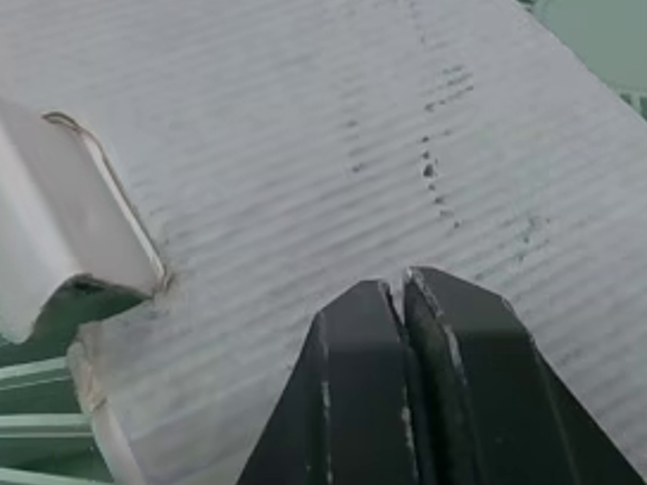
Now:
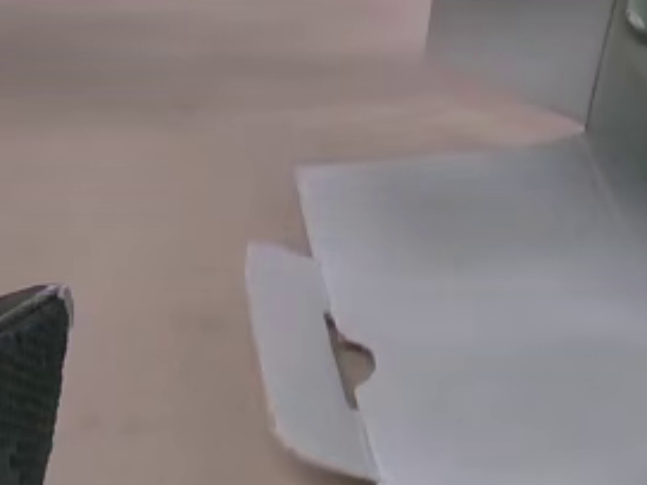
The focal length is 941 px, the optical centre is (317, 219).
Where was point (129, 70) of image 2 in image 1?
out of view
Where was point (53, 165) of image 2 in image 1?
out of view
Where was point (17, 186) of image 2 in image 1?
out of view
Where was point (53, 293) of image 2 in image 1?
on the gripper
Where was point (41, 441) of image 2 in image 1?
on the gripper
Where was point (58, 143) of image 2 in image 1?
out of view
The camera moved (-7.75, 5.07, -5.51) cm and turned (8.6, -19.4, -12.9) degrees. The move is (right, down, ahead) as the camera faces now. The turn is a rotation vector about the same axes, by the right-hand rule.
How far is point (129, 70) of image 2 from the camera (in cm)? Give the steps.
In image 1: out of view, so can't triangulate
Depth by eye ≈ 31.4 cm
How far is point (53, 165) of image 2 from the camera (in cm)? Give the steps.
In image 1: out of view, so can't triangulate
Depth by eye ≈ 27.1 cm
